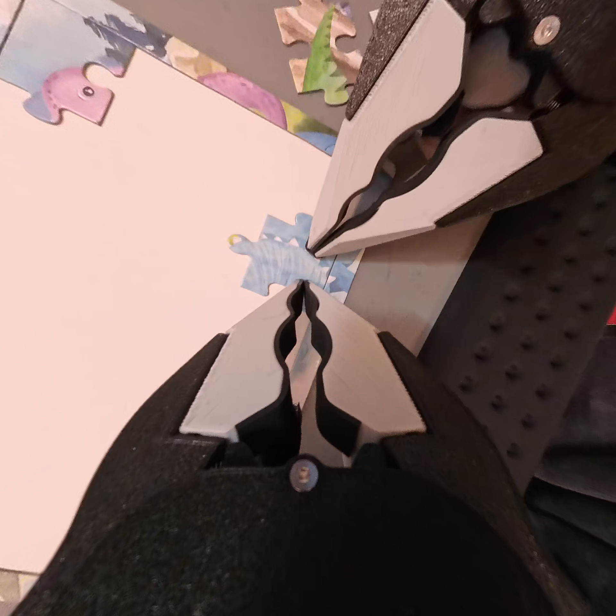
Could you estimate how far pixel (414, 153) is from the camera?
16.8 cm
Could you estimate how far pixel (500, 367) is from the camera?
16.3 cm
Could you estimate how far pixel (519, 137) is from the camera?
9.1 cm
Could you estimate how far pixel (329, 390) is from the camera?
7.4 cm
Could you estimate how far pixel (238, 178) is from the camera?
14.7 cm
